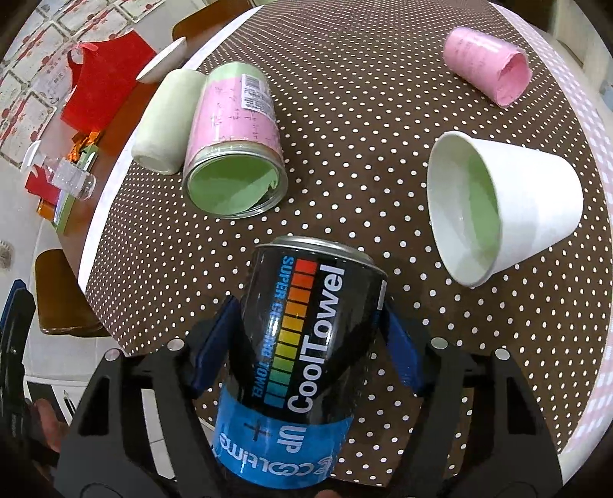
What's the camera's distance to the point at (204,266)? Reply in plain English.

That's 17.2 cm.

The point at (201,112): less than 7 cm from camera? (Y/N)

N

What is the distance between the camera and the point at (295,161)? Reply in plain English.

It's about 17.8 cm away.

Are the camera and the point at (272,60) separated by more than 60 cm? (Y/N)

N

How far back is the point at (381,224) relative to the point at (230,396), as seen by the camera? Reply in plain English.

It's 6.6 cm farther away.

